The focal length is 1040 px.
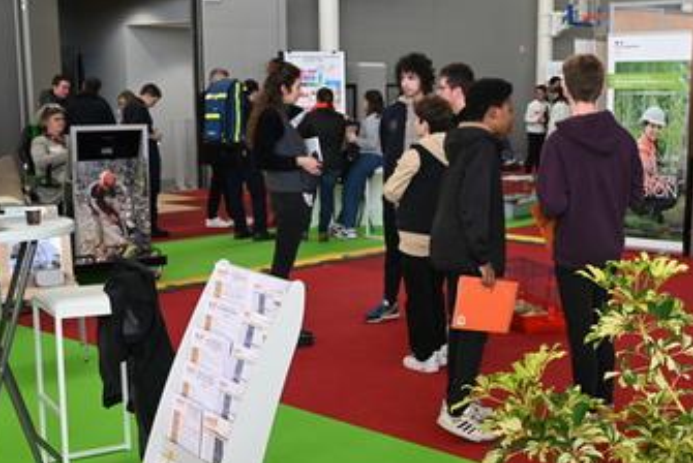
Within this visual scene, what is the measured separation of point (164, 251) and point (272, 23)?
174 inches

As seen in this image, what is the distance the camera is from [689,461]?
6.23 ft

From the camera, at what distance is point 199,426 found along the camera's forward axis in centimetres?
259

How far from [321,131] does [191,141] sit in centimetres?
572

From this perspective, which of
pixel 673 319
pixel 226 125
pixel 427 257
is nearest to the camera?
pixel 673 319

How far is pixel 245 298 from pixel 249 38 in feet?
33.9

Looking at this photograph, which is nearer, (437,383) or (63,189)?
(437,383)

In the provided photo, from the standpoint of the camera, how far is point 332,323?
6499mm

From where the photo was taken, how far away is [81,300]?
3577 millimetres

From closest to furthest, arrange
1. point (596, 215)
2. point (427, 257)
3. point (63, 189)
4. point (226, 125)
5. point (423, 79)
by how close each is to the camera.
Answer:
point (596, 215) < point (427, 257) < point (423, 79) < point (63, 189) < point (226, 125)

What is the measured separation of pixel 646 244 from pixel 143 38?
27.9ft

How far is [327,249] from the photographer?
30.6 feet

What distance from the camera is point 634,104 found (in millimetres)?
8606

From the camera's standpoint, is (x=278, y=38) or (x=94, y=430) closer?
(x=94, y=430)

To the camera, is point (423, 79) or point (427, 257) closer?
point (427, 257)

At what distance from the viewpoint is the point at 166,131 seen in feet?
47.0

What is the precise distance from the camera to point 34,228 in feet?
11.1

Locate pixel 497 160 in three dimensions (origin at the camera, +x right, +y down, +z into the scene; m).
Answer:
(0.59, -0.28, 4.06)

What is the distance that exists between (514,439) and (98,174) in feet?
20.7

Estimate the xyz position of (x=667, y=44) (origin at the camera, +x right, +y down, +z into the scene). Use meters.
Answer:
(2.58, -1.50, 8.31)

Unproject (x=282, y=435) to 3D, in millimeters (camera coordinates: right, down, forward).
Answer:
(-274, 879, 4450)

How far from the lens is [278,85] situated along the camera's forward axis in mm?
6324

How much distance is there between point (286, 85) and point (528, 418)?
453cm
